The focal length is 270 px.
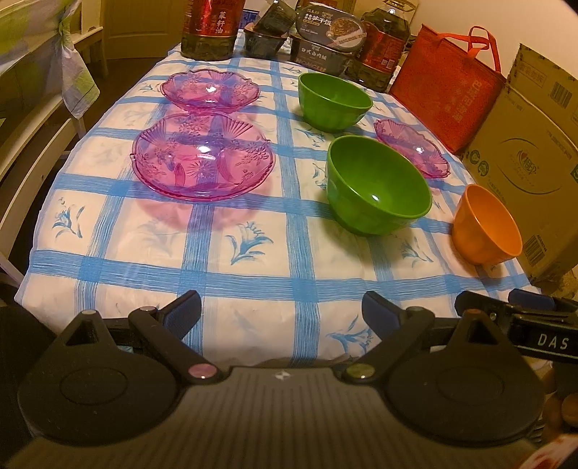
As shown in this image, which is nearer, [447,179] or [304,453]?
[304,453]

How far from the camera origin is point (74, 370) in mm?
47

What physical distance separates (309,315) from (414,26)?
2.253 metres

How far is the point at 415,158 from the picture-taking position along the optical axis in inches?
20.58

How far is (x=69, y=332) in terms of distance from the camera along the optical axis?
6.6 cm

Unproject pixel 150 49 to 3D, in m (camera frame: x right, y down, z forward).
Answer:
(-1.034, -1.405, 1.580)

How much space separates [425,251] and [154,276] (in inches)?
13.78

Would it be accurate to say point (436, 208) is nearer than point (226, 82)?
Yes

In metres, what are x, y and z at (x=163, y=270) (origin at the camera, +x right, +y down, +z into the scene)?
(-0.120, 0.041, 0.250)

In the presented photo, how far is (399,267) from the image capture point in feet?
1.066

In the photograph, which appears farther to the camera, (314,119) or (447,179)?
(447,179)

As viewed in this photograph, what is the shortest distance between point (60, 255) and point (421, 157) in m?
0.656

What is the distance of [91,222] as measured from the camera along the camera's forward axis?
0.833 ft

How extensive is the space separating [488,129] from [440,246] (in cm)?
43.1

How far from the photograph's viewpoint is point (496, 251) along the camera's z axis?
30.2cm

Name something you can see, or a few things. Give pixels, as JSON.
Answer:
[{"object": "chair", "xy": [32, 144]}, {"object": "orange bowl", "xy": [485, 224]}]

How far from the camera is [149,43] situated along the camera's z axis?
1530 millimetres

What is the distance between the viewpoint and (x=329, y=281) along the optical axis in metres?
0.289
